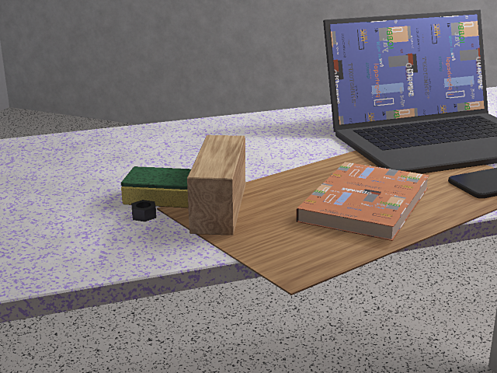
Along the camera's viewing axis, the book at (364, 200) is 0.98m out.
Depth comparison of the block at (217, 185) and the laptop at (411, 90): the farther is the laptop.
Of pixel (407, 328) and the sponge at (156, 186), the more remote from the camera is pixel (407, 328).
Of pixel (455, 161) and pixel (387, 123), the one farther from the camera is pixel (387, 123).
